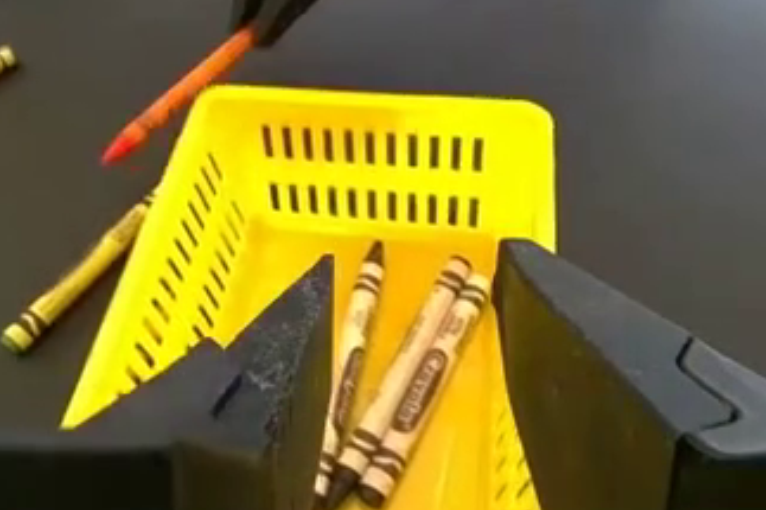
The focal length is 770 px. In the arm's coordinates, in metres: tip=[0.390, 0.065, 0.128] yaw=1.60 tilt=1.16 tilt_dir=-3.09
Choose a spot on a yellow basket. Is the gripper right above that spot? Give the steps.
Yellow basket: at (311, 171)
Where the gripper would land: below the image
Offset right in the image ≈ -0.023 m
Offset up in the image ≈ 0.120 m
Image right, in the arm's axes = (cos(yaw), sin(yaw)) = (cos(1.60), sin(1.60)) = (-0.029, 1.000)
Image up, in the arm's axes = (-sin(yaw), cos(yaw)) = (-1.000, -0.029)
Move = offset right × image right + offset up × image up = -0.023 × (-0.029, 1.000) + 0.120 × (-1.000, -0.029) = (-0.119, -0.026) m
Goal = tip + move = (0.390, 0.065) + (-0.119, -0.026) = (0.271, 0.039) m
Length of the move = √((-0.119)² + (-0.026)²) = 0.122 m
Lined up (within 0.02 m)? 0.122 ≥ 0.02, so no
